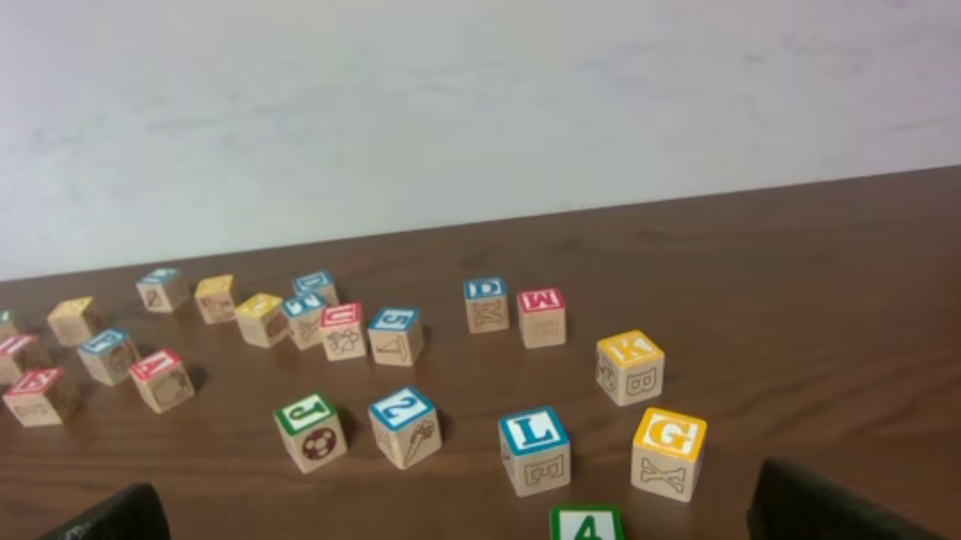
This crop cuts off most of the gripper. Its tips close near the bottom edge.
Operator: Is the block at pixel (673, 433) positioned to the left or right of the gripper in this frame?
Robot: Right.
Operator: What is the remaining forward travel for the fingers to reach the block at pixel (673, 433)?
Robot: 166 mm.
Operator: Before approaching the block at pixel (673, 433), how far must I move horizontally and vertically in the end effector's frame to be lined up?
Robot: 113 mm to the right, then 102 mm down.
